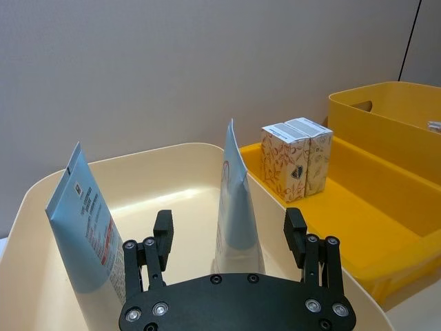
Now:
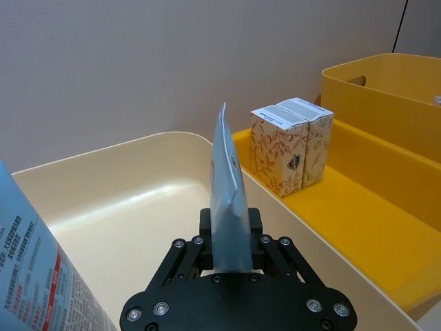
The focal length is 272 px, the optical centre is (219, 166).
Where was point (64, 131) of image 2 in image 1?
[107, 137]
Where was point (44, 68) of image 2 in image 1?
[97, 88]
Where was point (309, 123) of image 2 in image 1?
[310, 139]
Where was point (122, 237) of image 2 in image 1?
[147, 228]
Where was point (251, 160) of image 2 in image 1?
[261, 169]
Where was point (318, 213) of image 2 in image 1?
[317, 218]
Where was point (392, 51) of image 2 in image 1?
[398, 79]
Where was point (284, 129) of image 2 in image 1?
[288, 143]
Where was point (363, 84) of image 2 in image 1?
[369, 108]
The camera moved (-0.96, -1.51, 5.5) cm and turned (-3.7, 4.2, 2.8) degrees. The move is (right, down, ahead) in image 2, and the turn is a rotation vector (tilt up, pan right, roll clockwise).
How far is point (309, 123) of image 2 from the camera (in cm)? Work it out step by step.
Same point in image 1: (310, 139)
Lens distortion: small
Without the rotation = (310, 139) rotated by (3.7, -4.2, -2.8) degrees = (287, 118)
Shift in x = 287 - 309 = -22 px
Pixels from centre = 287 - 219 = 68 px
Depth = (focal length × move right - pixels from centre × move ahead) / shift = (272 × (-0.96) - 68 × 5.5) / (-22) = (-261.12 - 374) / (-22) = -635.12 / (-22) = 28.9 cm
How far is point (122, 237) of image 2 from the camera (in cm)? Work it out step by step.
Same point in image 1: (147, 228)
Lens distortion: small
Without the rotation = (147, 228) rotated by (3.7, -4.2, -2.8) degrees = (129, 215)
Shift in y = 215 - 237 = -22 px
Pixels from centre = 215 - 166 = 49 px
Depth = (focal length × move down - pixels from centre × move ahead) / shift = (272 × (-1.51) - 49 × 5.5) / (-22) = (-410.72 - 269.5) / (-22) = -680.22 / (-22) = 30.9 cm
